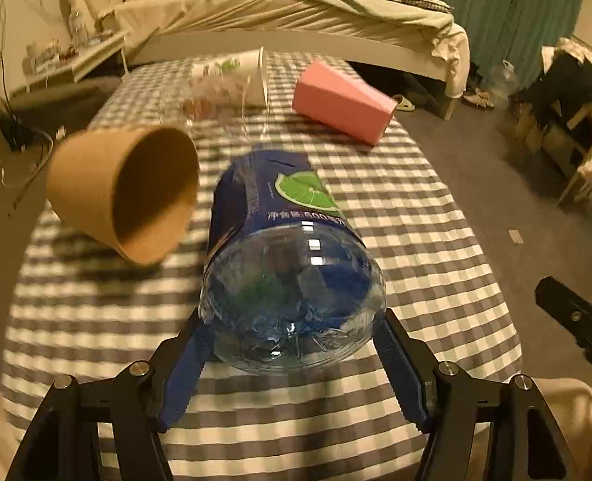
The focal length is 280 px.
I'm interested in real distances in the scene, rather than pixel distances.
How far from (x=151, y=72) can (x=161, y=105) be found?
6.01 inches

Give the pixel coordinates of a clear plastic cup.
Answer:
[229, 109]

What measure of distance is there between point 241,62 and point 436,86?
5.581 feet

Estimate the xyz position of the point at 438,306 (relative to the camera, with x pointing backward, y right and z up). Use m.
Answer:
(-0.177, 0.100, -0.046)

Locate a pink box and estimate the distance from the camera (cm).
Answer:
(341,102), 25.1 cm

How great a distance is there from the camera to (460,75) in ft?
3.885

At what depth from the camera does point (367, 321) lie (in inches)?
3.90

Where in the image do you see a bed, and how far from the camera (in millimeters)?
(284, 2), 959 millimeters

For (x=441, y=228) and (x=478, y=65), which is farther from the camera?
(x=478, y=65)

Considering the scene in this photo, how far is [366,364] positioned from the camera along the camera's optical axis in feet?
0.496

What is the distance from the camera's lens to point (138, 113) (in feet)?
0.942

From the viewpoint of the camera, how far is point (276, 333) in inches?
3.60

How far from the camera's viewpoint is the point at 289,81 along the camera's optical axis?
36.0 centimetres

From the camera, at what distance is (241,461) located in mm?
113

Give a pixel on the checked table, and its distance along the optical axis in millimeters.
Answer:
(417,219), 223 millimeters

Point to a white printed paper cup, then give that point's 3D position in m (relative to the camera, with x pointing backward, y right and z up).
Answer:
(229,72), at (-0.257, -0.070, 0.178)

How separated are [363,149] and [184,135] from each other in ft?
0.589

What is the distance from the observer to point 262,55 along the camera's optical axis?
25.3 cm

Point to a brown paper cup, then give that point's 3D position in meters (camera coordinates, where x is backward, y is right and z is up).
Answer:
[128,187], at (-0.197, -0.135, 0.043)

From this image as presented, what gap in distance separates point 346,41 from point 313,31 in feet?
0.553

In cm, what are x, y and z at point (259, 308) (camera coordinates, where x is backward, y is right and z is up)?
(-9.1, -1.2, -2.2)

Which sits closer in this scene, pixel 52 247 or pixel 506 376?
pixel 506 376

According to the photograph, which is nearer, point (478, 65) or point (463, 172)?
point (463, 172)
